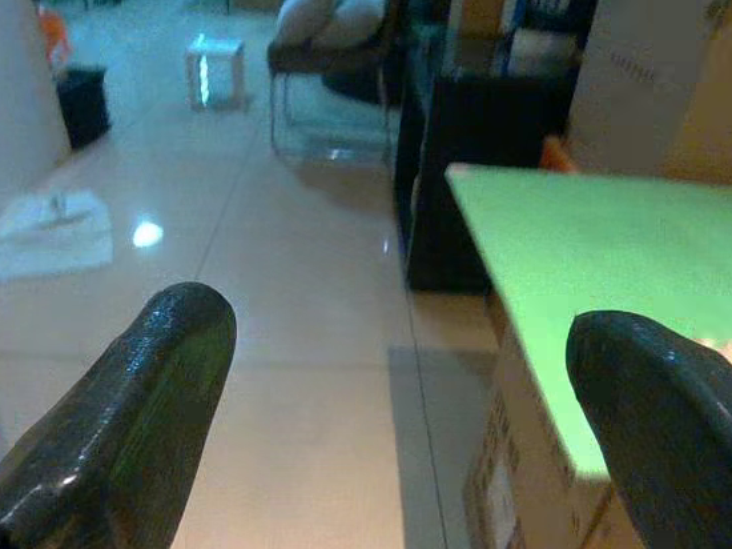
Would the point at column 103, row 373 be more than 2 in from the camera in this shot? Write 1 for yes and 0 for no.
1
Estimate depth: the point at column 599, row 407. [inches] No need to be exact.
4
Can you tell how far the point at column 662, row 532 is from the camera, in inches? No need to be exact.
3
